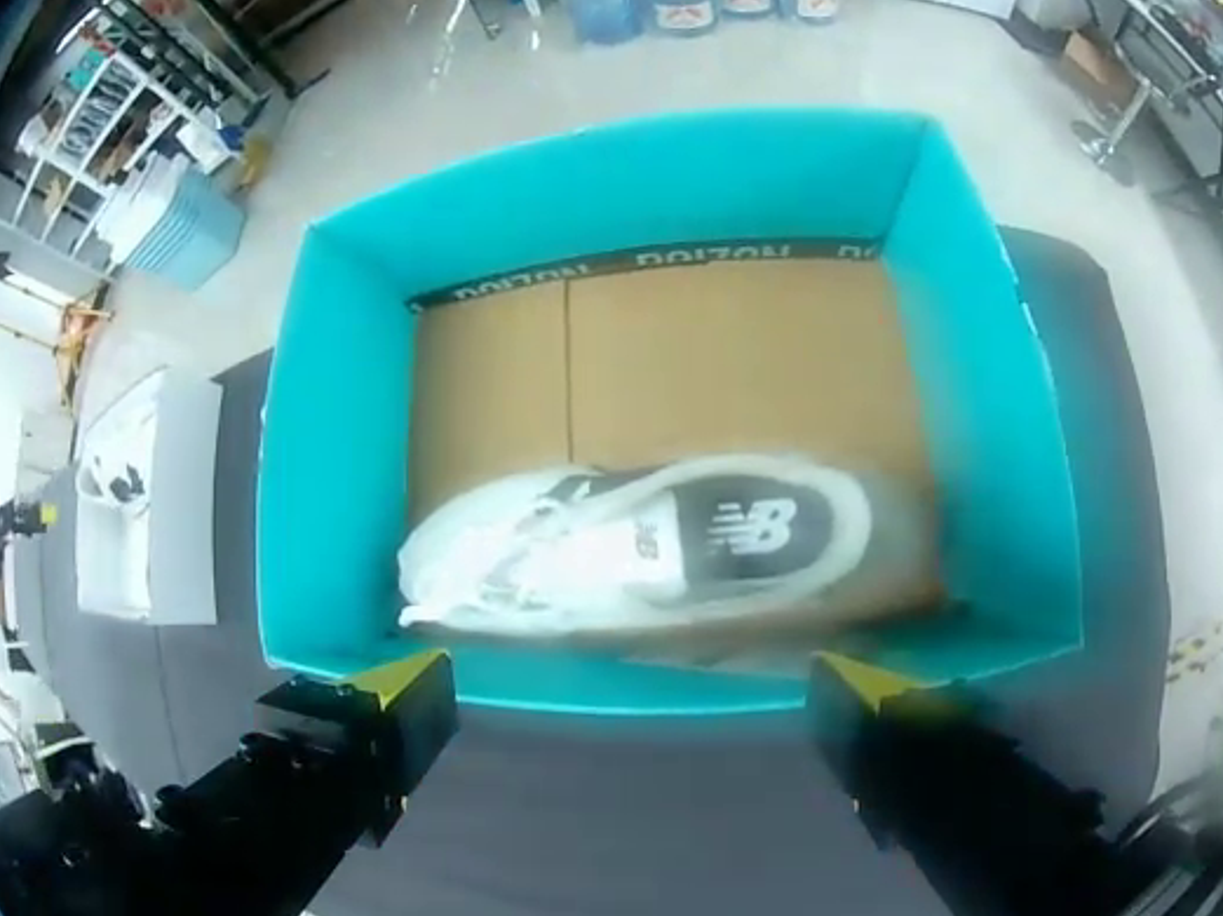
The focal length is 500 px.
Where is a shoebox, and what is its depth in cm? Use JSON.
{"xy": [644, 292], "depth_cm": 35.6}
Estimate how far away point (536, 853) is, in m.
0.312
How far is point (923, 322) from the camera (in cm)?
27.9
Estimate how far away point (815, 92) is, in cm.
121.8
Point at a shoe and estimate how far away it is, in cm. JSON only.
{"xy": [717, 539], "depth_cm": 23.3}
